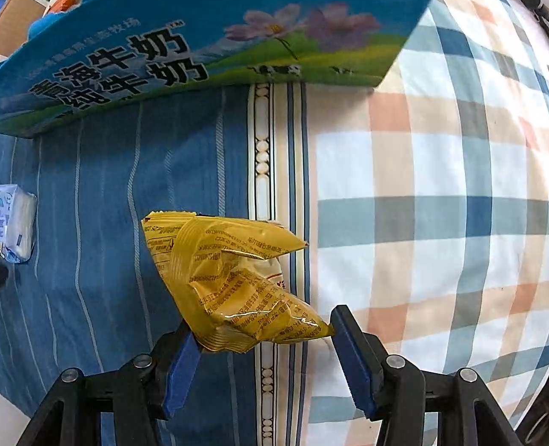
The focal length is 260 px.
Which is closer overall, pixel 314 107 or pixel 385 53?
pixel 385 53

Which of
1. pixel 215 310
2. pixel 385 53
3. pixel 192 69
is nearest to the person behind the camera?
pixel 215 310

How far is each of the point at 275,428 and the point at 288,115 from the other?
0.734 feet

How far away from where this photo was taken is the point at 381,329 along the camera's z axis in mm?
151

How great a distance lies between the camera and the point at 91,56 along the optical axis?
0.092 metres

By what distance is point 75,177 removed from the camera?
16.1 centimetres

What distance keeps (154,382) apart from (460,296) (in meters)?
0.188

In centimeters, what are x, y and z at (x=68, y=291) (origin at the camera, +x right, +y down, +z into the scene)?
(-17.3, 5.4, 16.4)

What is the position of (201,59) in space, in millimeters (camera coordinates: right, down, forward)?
(-39, -91, 121)

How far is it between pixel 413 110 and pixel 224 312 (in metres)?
0.162

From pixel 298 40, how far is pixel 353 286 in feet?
0.464

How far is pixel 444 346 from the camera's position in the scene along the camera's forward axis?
148 millimetres

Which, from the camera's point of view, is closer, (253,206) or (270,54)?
(270,54)

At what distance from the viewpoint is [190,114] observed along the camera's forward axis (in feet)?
0.507

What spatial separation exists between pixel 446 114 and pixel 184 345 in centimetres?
20.1

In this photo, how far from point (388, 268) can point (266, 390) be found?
0.117 meters

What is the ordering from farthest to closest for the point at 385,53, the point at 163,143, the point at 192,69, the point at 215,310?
the point at 163,143, the point at 192,69, the point at 385,53, the point at 215,310

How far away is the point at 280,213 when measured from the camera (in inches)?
6.03

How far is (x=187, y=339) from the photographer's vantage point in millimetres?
87

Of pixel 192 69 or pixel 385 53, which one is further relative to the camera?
pixel 192 69

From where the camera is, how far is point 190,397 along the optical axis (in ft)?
0.524

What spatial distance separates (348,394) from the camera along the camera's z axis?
0.154m

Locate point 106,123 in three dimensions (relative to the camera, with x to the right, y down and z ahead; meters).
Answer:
(-0.125, -0.078, 0.159)
